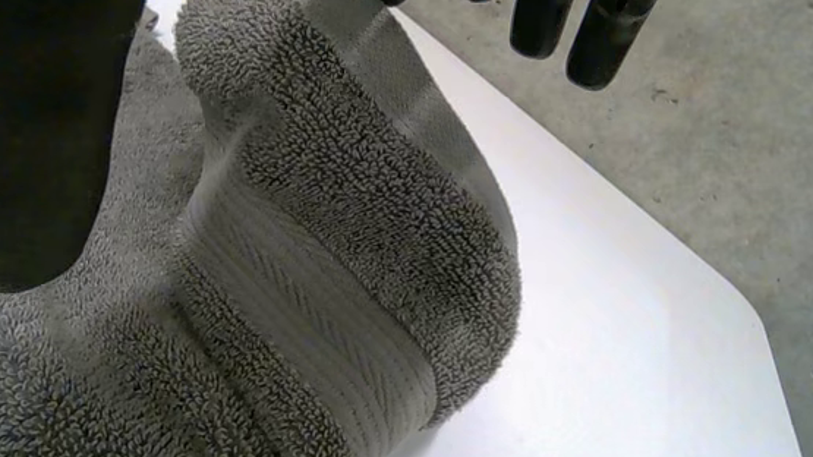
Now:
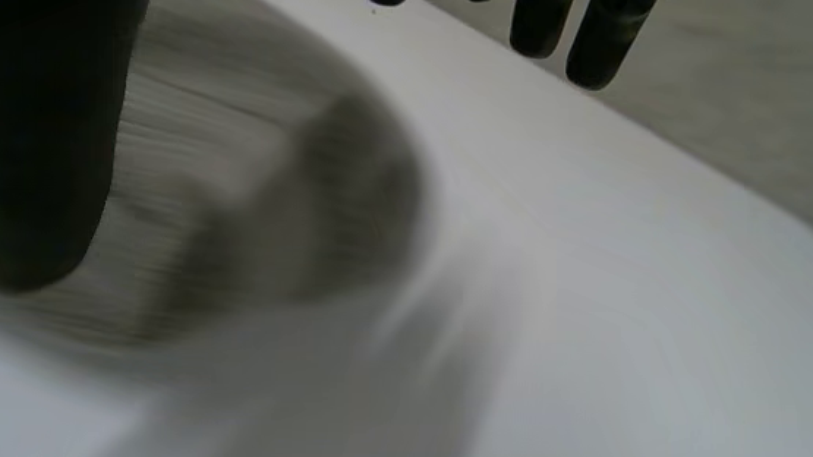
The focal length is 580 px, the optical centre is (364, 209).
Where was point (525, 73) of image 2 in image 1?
[503, 111]
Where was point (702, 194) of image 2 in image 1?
[654, 252]
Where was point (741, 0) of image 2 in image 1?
[713, 75]
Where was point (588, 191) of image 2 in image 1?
[553, 238]
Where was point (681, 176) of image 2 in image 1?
[637, 232]
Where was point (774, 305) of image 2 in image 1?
[708, 369]
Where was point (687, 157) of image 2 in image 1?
[643, 214]
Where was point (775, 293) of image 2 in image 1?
[710, 358]
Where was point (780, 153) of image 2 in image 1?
[727, 222]
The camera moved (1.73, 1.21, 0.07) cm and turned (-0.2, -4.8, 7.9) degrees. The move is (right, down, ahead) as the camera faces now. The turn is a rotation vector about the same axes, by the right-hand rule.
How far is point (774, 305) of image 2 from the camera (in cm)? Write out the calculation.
In image 1: (708, 369)
Lens distortion: small
Without the rotation = (708, 369) rotated by (0.2, 4.8, -7.9) degrees = (797, 321)
Shift in x = 797 - 774 = 23 px
Pixels from centre = 797 - 364 = 433 px
Depth = (focal length * move right - pixels from centre * move ahead) / shift = (580 * 1.73 - 433 * 0.07) / 23 = (1003.4 - 30.31) / 23 = 973.09 / 23 = 42.3 cm
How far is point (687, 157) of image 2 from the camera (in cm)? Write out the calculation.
In image 1: (643, 214)
Lens distortion: small
Without the rotation = (643, 214) rotated by (0.2, 4.8, -7.9) degrees = (703, 169)
Shift in x = 703 - 687 = 16 px
Pixels from centre = 703 - 364 = 339 px
Depth = (focal length * move right - pixels from centre * move ahead) / shift = (580 * 1.73 - 339 * 0.07) / 16 = (1003.4 - 23.73) / 16 = 979.67 / 16 = 61.2 cm
